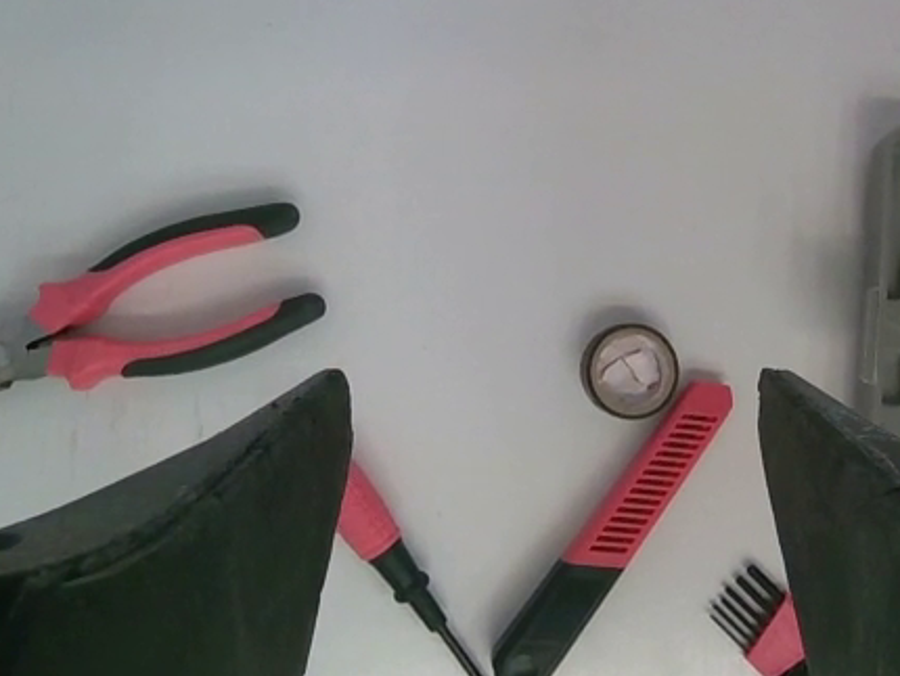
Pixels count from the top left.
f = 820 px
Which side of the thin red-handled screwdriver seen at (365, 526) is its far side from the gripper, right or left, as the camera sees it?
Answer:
Left
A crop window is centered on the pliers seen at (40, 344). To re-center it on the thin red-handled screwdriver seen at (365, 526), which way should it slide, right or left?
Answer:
Right
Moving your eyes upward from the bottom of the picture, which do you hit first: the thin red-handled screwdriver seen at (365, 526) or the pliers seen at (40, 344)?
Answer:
The thin red-handled screwdriver
